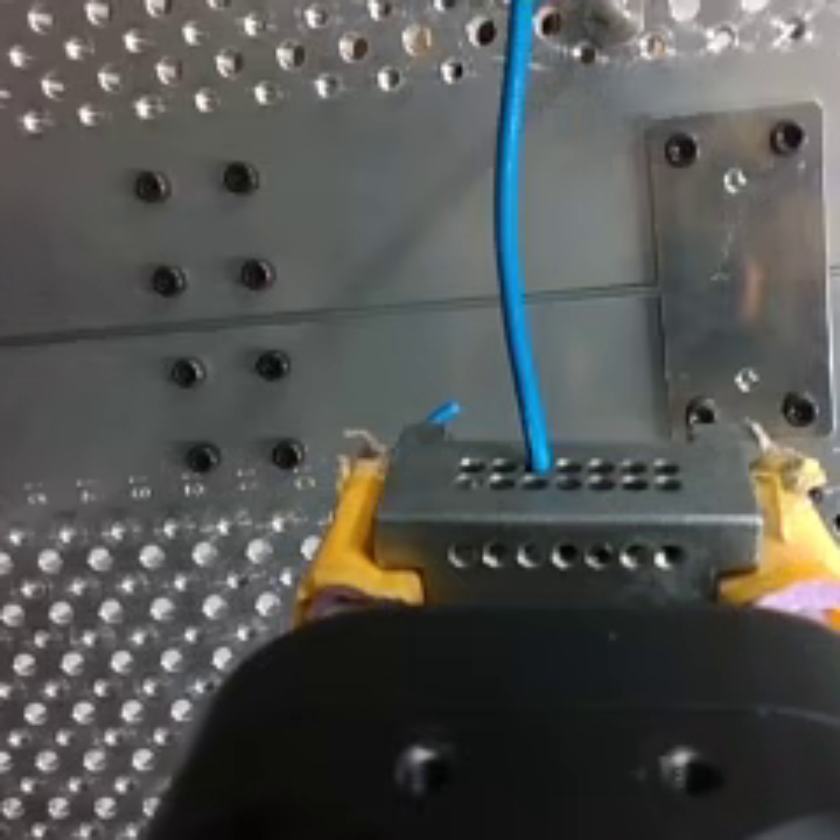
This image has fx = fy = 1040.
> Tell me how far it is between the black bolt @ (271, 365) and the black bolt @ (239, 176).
6.2 cm.
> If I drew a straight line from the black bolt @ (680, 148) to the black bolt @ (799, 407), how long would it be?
8.7 cm.
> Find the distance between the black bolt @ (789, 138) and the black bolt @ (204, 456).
21.9 cm.
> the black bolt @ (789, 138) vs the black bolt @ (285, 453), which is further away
The black bolt @ (285, 453).
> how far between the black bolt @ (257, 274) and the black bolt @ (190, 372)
4.3 cm.
